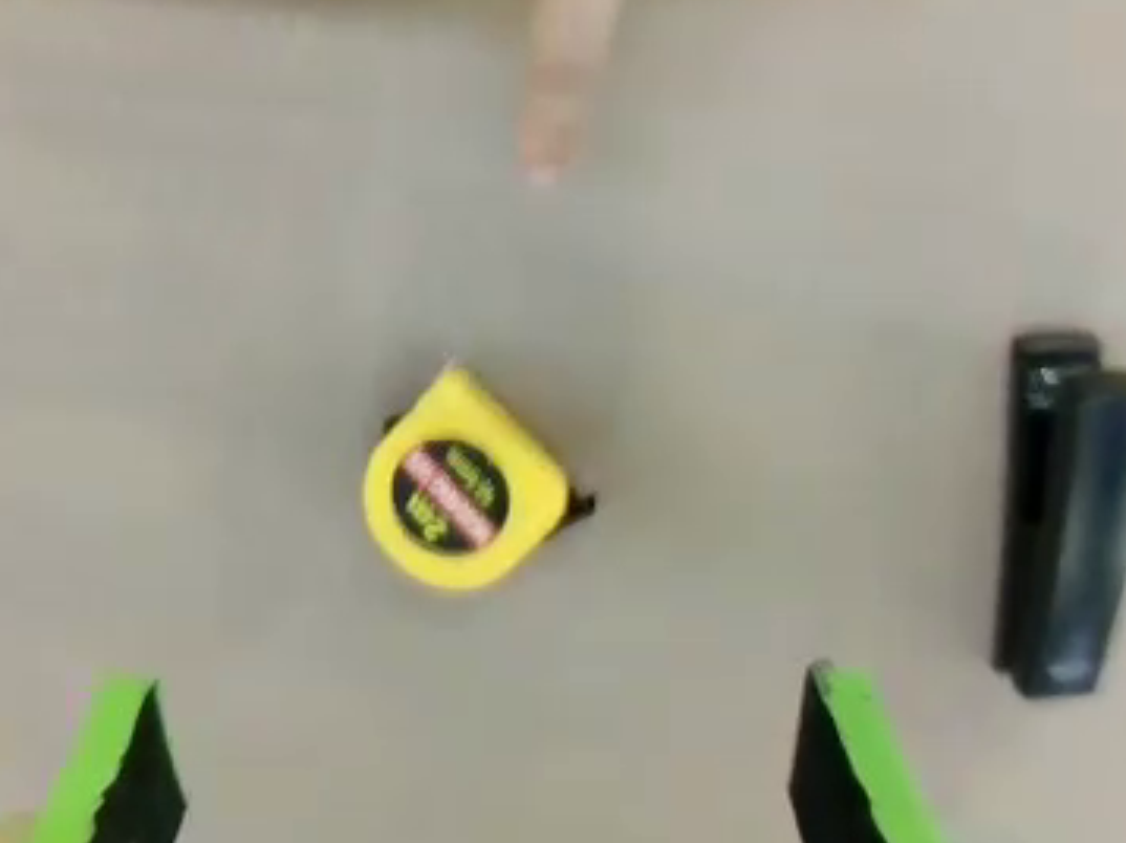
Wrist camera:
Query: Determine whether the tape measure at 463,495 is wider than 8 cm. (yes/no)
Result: No
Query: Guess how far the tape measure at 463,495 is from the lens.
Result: Approximately 35.9 cm
